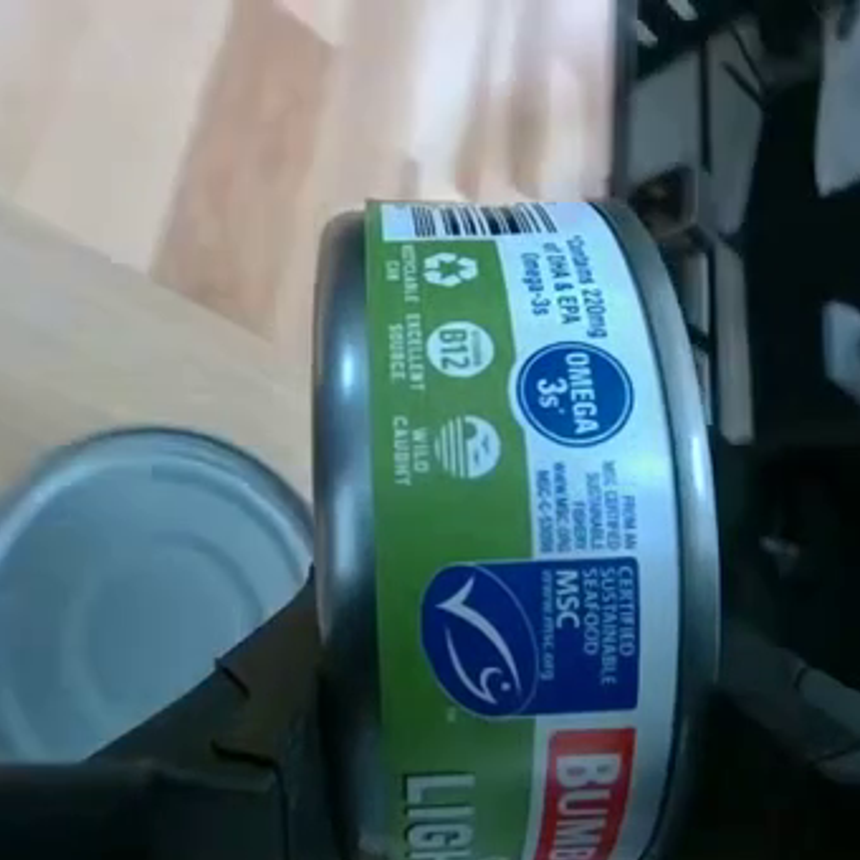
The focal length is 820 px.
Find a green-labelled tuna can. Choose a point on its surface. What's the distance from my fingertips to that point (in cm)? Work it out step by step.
Where the fingertips would meet: at (478, 605), depth ≈ 11.0 cm
Green-labelled tuna can: at (522, 565), depth ≈ 6.7 cm
Ahead = object depth − fingertip depth = 6.7 − 11.0 = -4.3 cm
Right of the fingertips ≈ 0.0 cm
Down from the fingertips ≈ -1.1 cm
Total distance = √(ahead² + right² + down²) = √((-4.3)² + 0.0² + (-1.1)²) = 4.4 cm
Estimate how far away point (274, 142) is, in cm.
31.5
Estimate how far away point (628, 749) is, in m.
0.07
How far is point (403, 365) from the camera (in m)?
0.07
